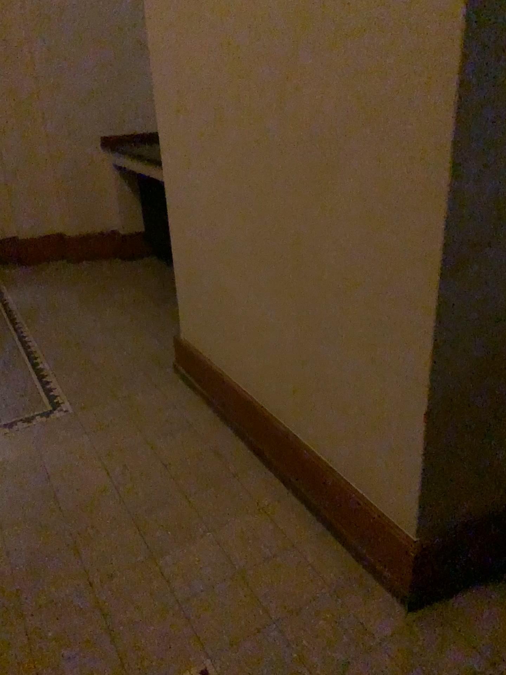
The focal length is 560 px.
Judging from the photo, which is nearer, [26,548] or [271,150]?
[271,150]

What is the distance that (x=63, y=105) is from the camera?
167 inches

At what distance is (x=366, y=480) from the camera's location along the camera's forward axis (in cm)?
166

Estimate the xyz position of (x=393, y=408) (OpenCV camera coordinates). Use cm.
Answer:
(37, 21, 148)

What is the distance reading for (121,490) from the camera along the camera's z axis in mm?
2076

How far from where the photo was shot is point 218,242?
217 centimetres

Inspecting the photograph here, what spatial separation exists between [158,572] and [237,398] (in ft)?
2.56

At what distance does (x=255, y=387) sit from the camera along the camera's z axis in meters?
2.17

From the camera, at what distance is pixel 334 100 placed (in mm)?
1365

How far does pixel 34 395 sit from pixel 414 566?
76.4 inches

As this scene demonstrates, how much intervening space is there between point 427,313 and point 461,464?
0.46 meters

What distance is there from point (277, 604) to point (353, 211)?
43.9 inches

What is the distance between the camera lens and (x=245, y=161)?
1.84m

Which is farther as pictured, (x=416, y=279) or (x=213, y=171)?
(x=213, y=171)

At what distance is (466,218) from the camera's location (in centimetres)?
117

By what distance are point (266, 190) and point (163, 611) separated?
129 centimetres

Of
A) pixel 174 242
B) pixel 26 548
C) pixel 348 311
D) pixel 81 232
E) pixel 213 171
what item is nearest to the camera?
pixel 348 311

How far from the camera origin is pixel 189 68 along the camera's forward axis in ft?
6.64

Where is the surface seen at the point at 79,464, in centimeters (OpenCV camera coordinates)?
(-69, 53, 223)

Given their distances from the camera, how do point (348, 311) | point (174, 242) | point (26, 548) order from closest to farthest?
1. point (348, 311)
2. point (26, 548)
3. point (174, 242)

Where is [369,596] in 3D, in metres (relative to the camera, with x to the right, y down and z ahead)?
(0.34, 0.76, 1.62)

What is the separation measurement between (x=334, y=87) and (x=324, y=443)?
41.9 inches

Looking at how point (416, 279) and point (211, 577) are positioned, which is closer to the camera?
point (416, 279)
